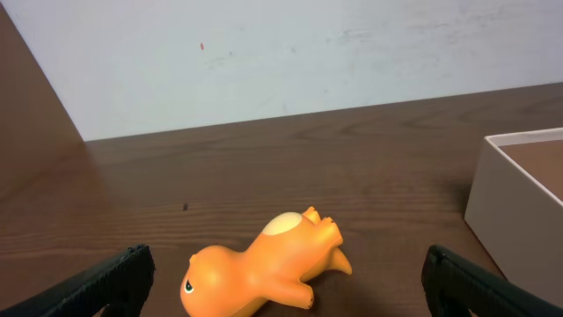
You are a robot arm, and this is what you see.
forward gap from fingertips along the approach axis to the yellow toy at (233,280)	3 inches
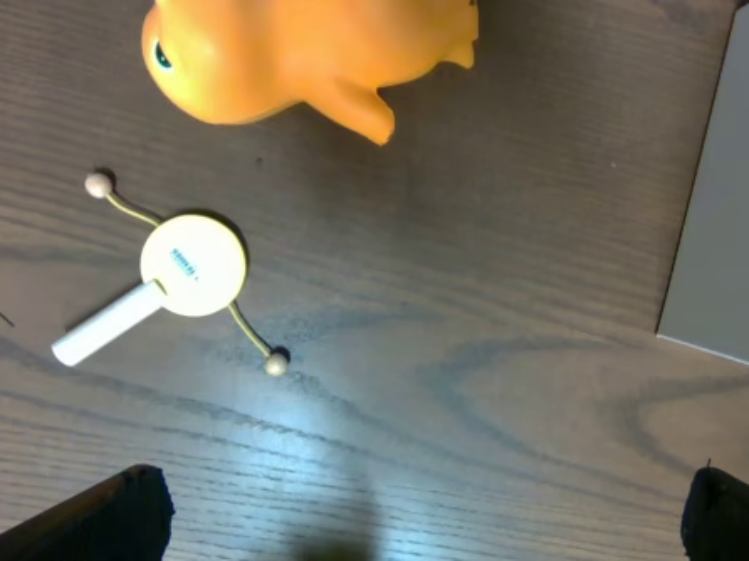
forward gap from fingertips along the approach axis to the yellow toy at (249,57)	6 inches
